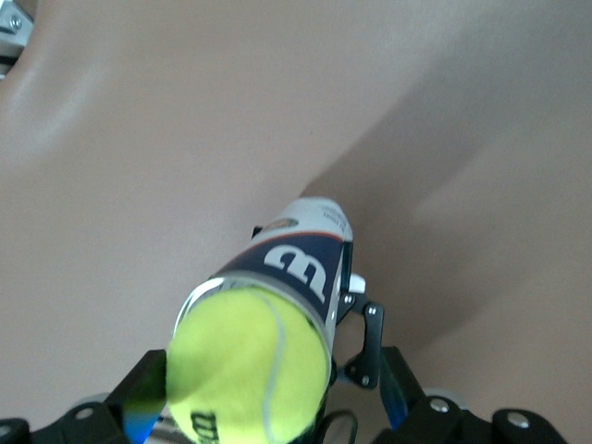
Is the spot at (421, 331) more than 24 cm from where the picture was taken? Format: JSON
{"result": true}
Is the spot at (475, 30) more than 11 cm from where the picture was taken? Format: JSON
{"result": true}
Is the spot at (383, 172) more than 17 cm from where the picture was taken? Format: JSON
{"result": true}
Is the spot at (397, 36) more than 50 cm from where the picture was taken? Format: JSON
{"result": false}
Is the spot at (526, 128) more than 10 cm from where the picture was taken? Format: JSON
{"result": true}
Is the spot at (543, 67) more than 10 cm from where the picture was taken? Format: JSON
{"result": true}
